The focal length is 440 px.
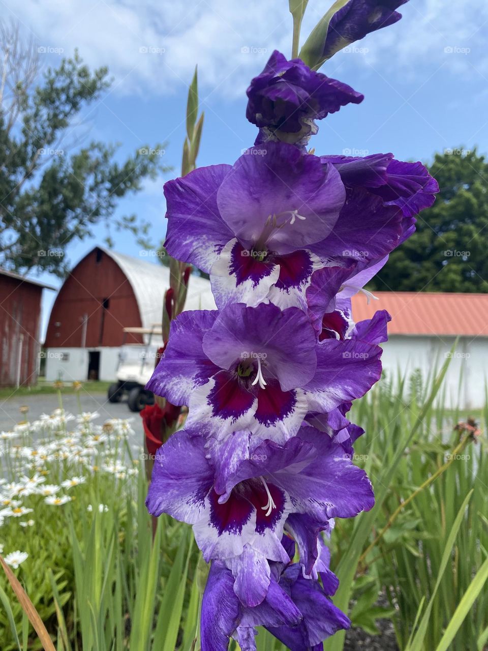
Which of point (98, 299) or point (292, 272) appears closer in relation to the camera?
point (292, 272)

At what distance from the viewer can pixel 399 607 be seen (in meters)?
1.96

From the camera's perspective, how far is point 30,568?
201 cm

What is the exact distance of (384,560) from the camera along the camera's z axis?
212cm

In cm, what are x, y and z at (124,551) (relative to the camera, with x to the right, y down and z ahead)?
(-59, 111, 218)

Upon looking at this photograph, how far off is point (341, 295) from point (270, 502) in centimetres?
41

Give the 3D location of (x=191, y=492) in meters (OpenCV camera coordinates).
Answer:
(-0.09, 0.28, 0.73)

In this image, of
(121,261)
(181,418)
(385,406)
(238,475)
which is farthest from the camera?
(121,261)

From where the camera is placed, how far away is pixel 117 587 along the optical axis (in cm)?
131

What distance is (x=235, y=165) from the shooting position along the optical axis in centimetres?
69

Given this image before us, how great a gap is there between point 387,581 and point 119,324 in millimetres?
20155

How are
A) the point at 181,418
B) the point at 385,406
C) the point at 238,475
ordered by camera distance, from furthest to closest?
the point at 385,406 → the point at 181,418 → the point at 238,475

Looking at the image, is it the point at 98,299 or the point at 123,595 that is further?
the point at 98,299

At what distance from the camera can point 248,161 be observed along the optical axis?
675 mm

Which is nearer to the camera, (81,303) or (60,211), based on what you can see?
(60,211)

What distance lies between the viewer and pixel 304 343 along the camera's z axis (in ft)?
2.15

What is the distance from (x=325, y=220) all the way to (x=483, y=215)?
3439 centimetres

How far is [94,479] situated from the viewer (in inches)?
110

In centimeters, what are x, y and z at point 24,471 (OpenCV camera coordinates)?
(-166, 110, 336)

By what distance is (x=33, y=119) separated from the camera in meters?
17.5

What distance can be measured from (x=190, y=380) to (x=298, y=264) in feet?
0.85

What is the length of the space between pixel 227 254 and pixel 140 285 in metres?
21.6

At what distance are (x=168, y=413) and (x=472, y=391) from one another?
17.3 meters
